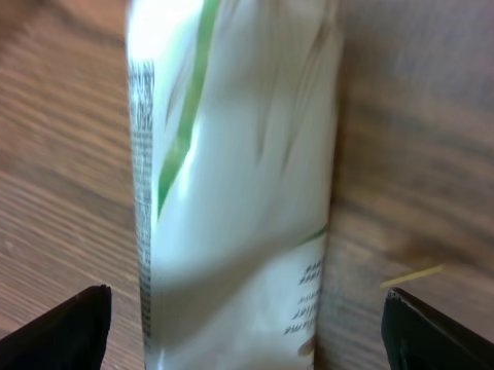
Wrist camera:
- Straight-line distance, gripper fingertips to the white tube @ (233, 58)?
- 2.6 in
